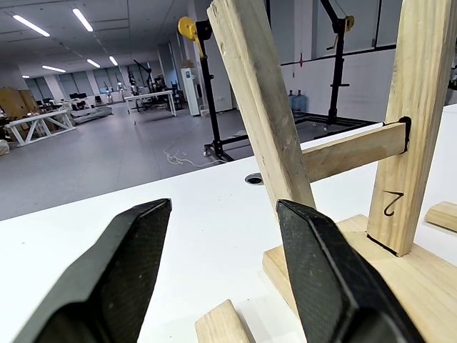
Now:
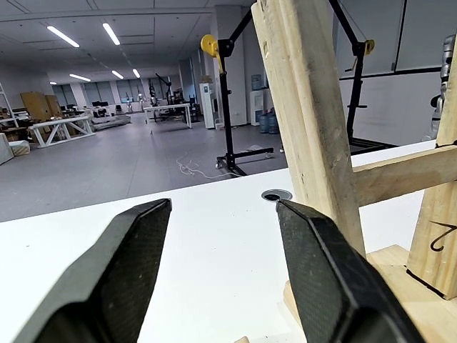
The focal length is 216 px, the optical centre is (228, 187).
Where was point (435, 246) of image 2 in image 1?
[387, 212]
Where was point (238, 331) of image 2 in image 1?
[223, 298]
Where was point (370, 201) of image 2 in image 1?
[323, 176]
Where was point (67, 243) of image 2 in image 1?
[60, 237]
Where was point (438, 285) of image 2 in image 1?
[391, 245]
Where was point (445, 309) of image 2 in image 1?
[397, 265]
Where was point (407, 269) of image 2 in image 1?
[367, 234]
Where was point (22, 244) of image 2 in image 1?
[16, 241]
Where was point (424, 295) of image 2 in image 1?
[380, 254]
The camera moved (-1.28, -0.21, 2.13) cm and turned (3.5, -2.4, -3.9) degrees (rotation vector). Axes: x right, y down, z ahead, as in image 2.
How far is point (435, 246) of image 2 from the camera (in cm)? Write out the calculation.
In image 1: (387, 212)
Lens distortion: small
With the camera's turn undone = (387, 212) rotated by (-3.5, 2.4, 3.9) degrees = (401, 238)
Disparity in x = 401 − 435 = -34 px
Pixels from centre = 401 − 228 = 173 px
Depth = (focal length × move right − pixels from centre × move ahead) ÷ disparity = (216 × (-1.28) − 173 × 2.13) ÷ (-34) = (-276.48 − 368.49) ÷ (-34) = -644.97 ÷ (-34) = 19.0 cm
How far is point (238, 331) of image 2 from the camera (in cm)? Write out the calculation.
In image 1: (223, 298)
Lens distortion: small
With the camera's turn undone = (223, 298) rotated by (-3.5, 2.4, 3.9) degrees = (224, 315)
Disparity in y = 315 − 331 = -16 px
Pixels from centre = 315 − 187 = 128 px
Depth = (focal length × move down − pixels from centre × move ahead) ÷ disparity = (216 × (-0.21) − 128 × 2.13) ÷ (-16) = (-45.36 − 272.64) ÷ (-16) = -318 ÷ (-16) = 19.9 cm
